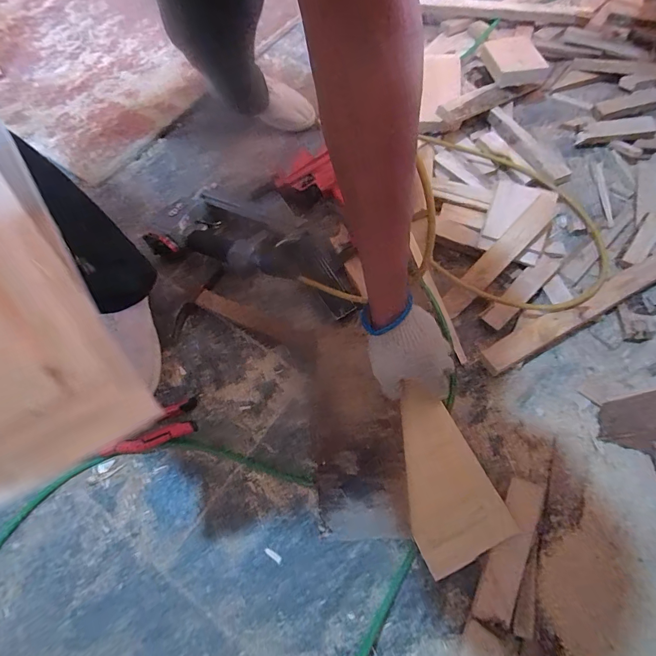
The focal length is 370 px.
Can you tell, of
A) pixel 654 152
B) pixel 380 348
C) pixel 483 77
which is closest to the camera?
pixel 380 348

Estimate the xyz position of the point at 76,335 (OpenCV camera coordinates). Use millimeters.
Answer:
(-131, 4, 193)

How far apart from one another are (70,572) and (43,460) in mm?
367

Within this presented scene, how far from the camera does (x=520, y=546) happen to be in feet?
1.489

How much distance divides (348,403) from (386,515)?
148mm

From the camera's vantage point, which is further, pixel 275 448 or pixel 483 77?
pixel 483 77

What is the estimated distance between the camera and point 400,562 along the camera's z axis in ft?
1.520

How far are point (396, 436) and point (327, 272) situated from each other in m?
0.284

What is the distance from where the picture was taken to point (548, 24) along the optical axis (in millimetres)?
917

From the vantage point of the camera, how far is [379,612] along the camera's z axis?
0.445 meters

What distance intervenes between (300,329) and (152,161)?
0.491m

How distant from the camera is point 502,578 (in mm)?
444

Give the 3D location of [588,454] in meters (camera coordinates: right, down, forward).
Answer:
(0.345, 0.168, 0.491)

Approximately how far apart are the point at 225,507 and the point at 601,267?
70.0cm

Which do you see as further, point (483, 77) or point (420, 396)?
point (483, 77)

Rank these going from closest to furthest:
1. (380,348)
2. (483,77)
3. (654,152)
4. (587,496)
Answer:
(380,348)
(587,496)
(654,152)
(483,77)

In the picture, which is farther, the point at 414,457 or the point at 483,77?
the point at 483,77

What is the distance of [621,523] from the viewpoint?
1.426 feet

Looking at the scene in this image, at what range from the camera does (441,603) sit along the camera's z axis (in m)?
0.445

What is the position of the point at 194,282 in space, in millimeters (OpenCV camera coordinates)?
(-227, -77, 631)

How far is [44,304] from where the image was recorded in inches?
7.26

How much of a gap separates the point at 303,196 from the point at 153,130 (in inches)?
14.44

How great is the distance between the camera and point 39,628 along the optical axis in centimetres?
44.3
